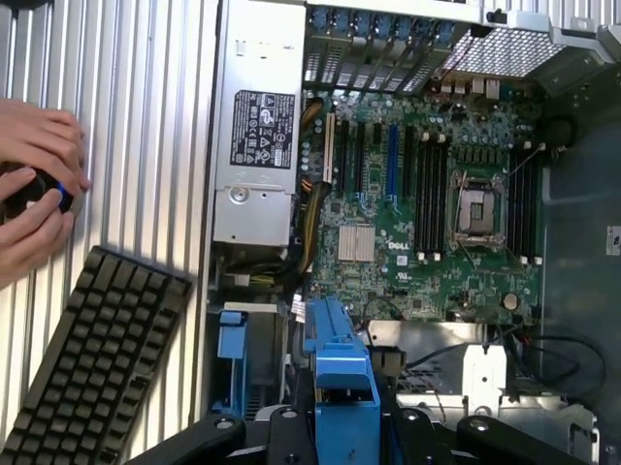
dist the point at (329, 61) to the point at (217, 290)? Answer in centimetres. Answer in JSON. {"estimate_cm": 27.1}
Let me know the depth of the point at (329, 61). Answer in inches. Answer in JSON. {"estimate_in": 16.3}
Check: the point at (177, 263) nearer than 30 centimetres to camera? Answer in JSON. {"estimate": false}
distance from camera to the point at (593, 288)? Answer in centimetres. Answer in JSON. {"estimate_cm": 41.3}
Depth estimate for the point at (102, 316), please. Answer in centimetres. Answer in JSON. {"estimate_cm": 43.6}
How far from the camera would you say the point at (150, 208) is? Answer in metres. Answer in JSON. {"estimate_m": 0.477}
